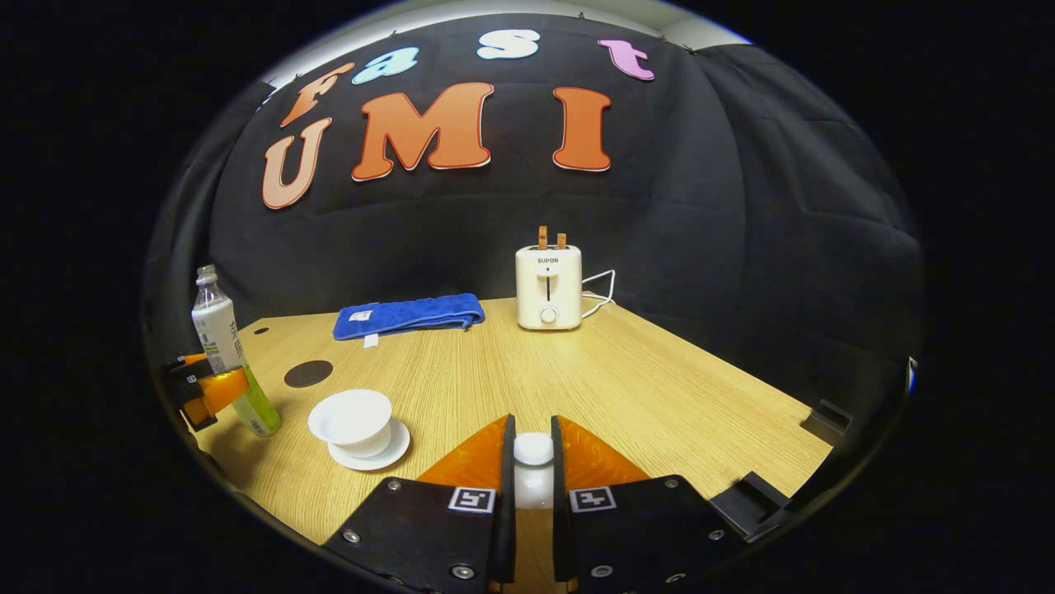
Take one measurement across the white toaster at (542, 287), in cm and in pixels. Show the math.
Real size ≈ 12.5 cm
Opposite edges: (517, 287), (581, 287)
Apparent size = 581 - 517 = 64 px
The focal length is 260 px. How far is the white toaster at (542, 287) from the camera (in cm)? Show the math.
Depth = focal length * real size / apparent size = 260 * 12.5 / 64 = 50.8 cm
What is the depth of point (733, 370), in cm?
31.1
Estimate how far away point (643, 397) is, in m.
0.291
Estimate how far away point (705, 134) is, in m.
0.626
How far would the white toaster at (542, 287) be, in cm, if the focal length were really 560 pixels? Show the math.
Depth = focal length * real size / apparent size = 560 * 12.5 / 64 = 109.4 cm
